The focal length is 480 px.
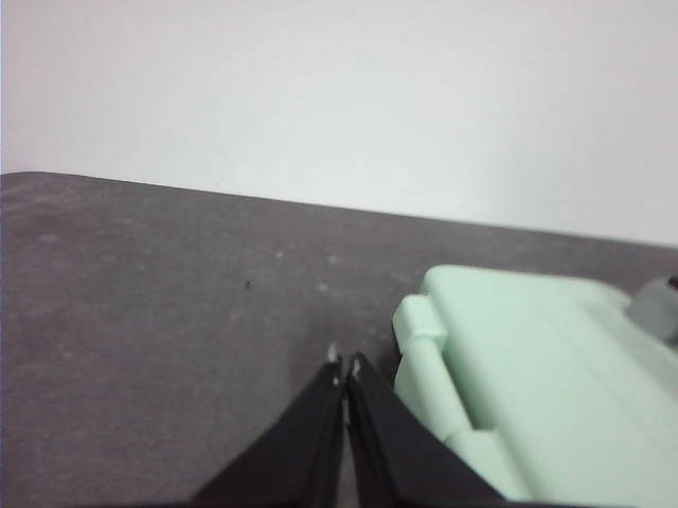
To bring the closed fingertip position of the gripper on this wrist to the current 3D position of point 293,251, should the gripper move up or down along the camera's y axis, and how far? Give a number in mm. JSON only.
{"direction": "up", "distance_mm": 34}

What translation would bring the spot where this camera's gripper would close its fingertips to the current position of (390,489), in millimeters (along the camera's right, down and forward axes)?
(5, 4, -55)

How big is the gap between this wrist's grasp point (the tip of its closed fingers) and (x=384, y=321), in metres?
0.331

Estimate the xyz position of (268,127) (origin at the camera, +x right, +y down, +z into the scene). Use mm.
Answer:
(-110, -179, 676)

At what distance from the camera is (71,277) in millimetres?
430

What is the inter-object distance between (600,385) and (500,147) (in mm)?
532

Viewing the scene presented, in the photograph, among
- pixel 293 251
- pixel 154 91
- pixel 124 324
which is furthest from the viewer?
pixel 154 91

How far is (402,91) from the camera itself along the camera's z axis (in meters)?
0.672

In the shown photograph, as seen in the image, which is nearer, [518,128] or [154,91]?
[154,91]

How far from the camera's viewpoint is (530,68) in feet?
2.215

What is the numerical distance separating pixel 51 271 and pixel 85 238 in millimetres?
76

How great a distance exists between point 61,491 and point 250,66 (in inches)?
21.31

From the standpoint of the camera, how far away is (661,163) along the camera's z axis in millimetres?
760

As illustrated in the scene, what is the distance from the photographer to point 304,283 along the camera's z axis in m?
0.494

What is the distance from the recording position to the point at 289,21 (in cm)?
62.2

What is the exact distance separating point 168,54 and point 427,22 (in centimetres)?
33.9

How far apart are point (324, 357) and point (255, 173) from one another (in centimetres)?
39.4

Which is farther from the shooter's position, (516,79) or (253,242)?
(516,79)

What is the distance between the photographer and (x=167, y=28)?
1.999 feet

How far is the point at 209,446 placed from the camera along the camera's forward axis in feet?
0.943

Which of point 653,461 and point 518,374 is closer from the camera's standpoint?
point 653,461

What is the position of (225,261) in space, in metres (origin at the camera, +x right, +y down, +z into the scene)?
(-0.129, 0.008, 0.510)

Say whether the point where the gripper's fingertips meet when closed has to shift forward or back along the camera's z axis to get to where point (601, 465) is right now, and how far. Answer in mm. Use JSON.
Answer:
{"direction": "forward", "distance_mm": 77}

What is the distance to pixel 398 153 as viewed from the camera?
2.337ft

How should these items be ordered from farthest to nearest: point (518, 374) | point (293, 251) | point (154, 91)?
point (154, 91)
point (293, 251)
point (518, 374)

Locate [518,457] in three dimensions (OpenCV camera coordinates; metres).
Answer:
(0.072, 0.086, 0.203)

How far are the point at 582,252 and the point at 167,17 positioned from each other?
2.149 ft
